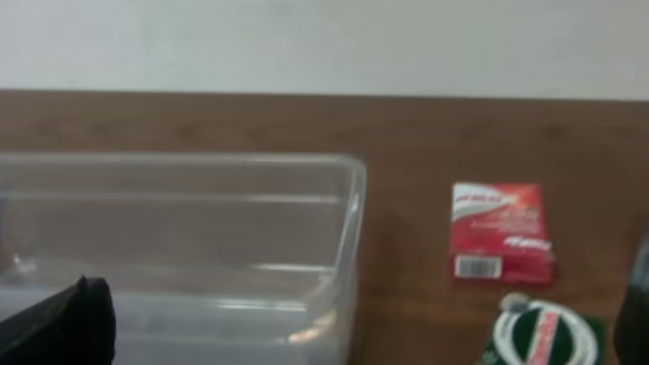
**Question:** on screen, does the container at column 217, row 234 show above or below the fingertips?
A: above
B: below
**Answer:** A

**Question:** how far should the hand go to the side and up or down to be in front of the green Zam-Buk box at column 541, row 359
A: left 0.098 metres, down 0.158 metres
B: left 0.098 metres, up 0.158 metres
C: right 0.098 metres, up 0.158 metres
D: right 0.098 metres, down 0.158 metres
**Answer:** D

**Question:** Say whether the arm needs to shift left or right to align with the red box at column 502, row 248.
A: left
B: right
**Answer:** B

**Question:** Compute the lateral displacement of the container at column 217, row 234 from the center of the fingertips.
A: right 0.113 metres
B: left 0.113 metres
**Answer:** B

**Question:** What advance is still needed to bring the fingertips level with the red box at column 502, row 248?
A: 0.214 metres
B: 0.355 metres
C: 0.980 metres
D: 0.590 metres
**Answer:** A

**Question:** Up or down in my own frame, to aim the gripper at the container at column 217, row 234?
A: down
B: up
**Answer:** A

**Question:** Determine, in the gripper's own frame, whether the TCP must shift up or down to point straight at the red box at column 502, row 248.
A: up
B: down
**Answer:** B

